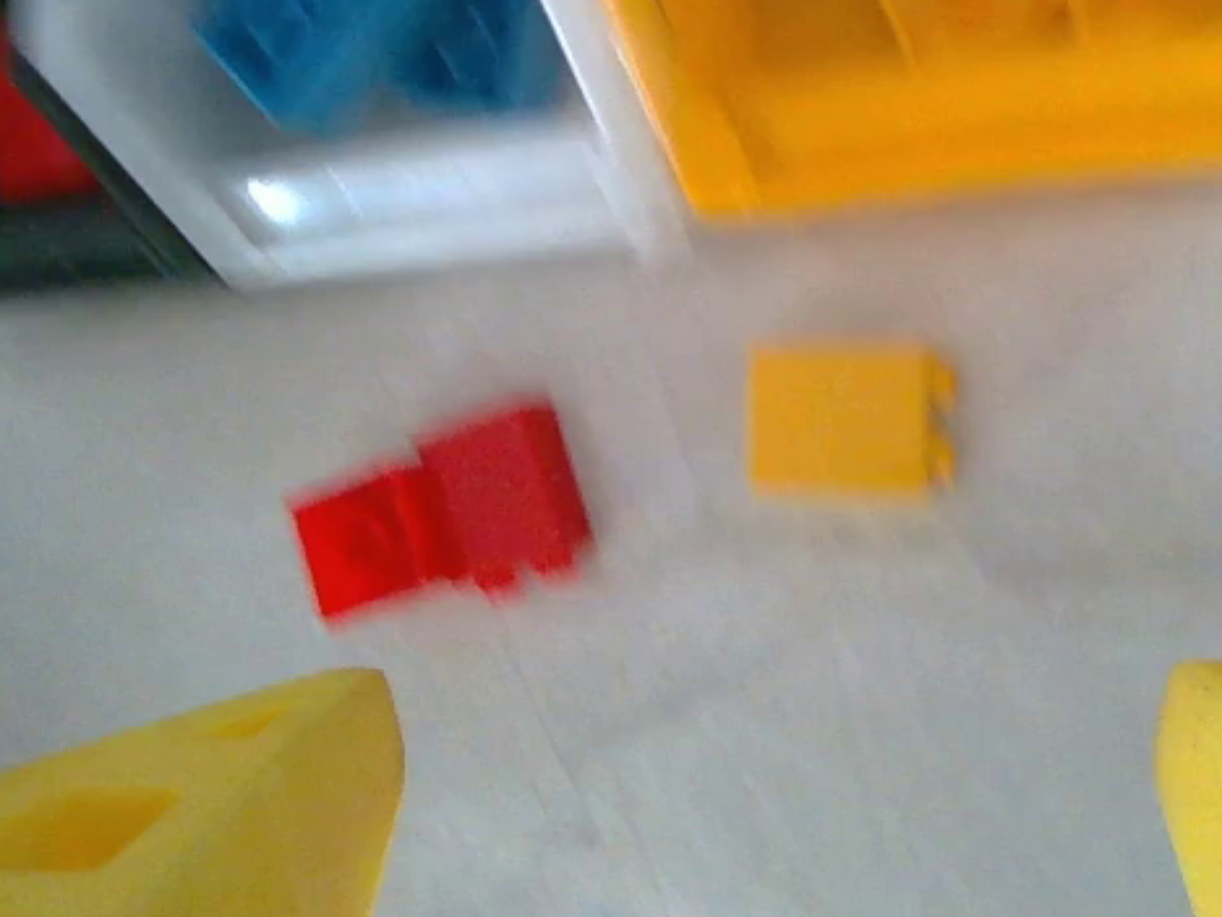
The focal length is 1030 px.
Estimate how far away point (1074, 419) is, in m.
0.216
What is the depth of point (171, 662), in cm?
28.5
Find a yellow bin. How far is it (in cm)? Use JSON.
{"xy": [789, 100], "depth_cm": 18.9}
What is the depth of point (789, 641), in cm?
23.2
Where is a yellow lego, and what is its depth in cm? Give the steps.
Location: (842, 414)
Edge pixels: (750, 420), (946, 420)
Size in the image = 946 − 750 = 196 px
Physical size ≈ 4.1 cm
Distance = focal length × physical size / size in the image = 1030 × 4.1 / 196 = 21.5 cm
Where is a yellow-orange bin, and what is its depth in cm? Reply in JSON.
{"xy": [936, 79], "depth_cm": 18.2}
